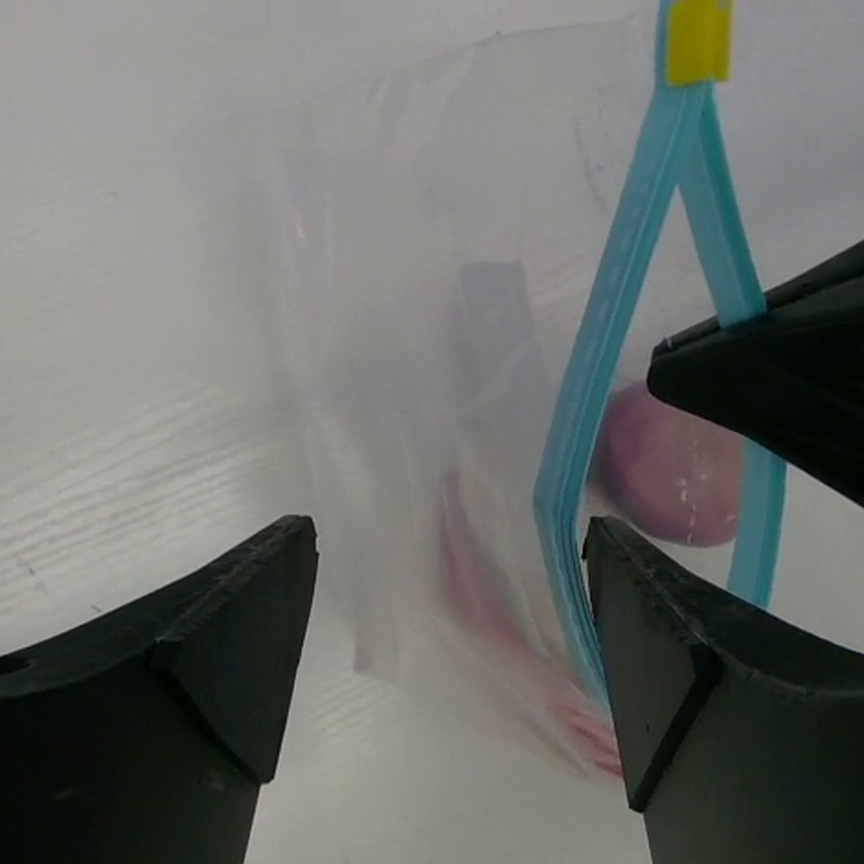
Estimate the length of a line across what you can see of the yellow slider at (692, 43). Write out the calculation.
Physical span ≈ 1.2 cm
Edge pixels: (666, 43), (730, 43)
Span in the image = 730 - 666 = 64 px
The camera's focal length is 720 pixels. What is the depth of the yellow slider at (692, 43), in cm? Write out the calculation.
Depth = focal length × physical span / span in the image = 720 × 1.2 / 64 = 13.5 cm
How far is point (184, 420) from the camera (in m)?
0.294
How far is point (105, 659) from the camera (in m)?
0.077
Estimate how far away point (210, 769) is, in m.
0.095
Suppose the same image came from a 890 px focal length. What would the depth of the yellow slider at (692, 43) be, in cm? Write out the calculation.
Depth = focal length × physical span / span in the image = 890 × 1.2 / 64 = 16.7 cm
